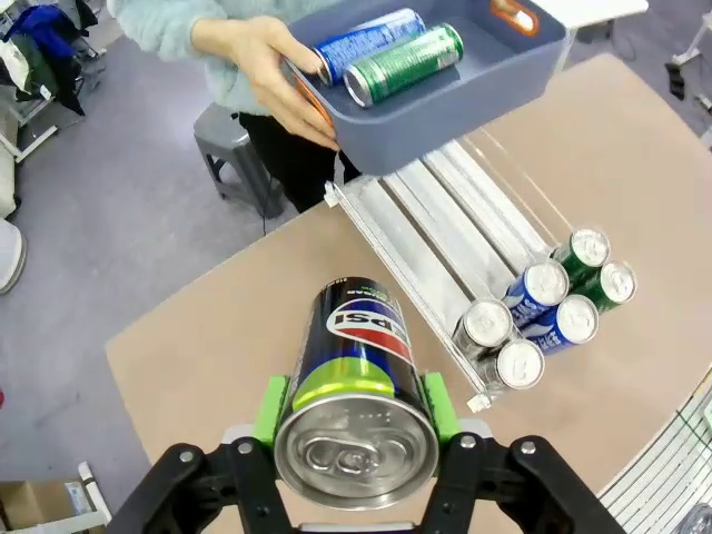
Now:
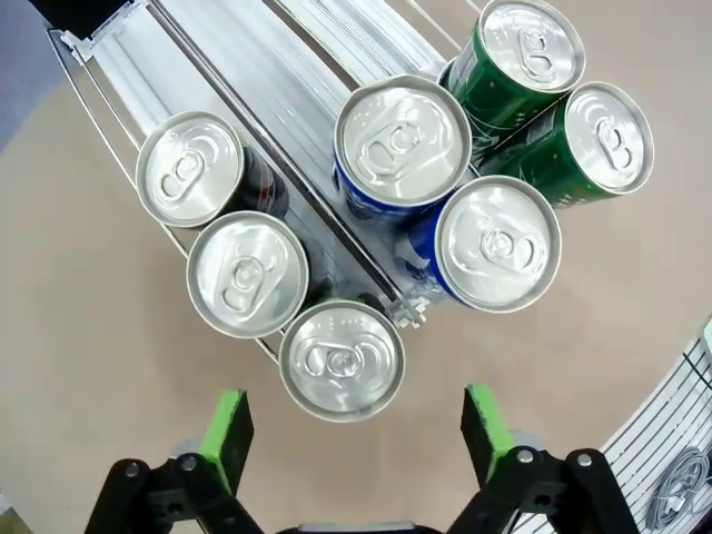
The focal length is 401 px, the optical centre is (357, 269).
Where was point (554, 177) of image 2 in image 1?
[596, 298]
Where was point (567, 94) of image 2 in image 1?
[602, 265]
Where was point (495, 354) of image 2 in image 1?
[566, 399]
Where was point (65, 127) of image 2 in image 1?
[318, 243]
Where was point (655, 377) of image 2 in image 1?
[660, 422]
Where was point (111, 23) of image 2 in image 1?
[354, 187]
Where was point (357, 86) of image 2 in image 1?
[501, 253]
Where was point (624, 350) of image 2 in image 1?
[639, 403]
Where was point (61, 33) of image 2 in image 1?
[324, 182]
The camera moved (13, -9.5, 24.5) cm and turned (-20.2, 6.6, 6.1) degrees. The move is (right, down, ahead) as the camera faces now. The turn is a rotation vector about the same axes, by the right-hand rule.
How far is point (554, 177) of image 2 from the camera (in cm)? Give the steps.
Same point in image 1: (596, 298)
Lens distortion: too large to triangulate
Estimated depth ~ 16.5 cm
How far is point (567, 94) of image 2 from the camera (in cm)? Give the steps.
Same point in image 1: (602, 265)
Lens distortion: too large to triangulate
Estimated depth ~ 14.6 cm
